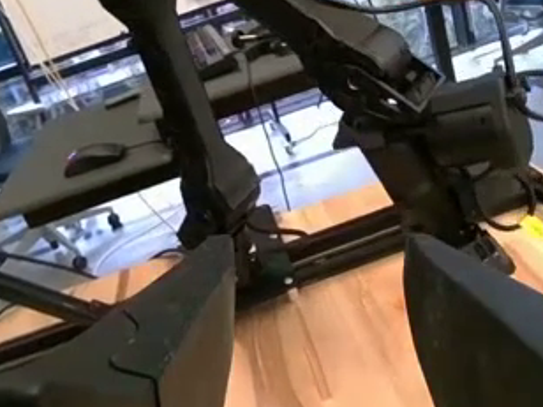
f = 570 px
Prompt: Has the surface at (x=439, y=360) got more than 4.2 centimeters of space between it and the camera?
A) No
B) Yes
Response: B) Yes

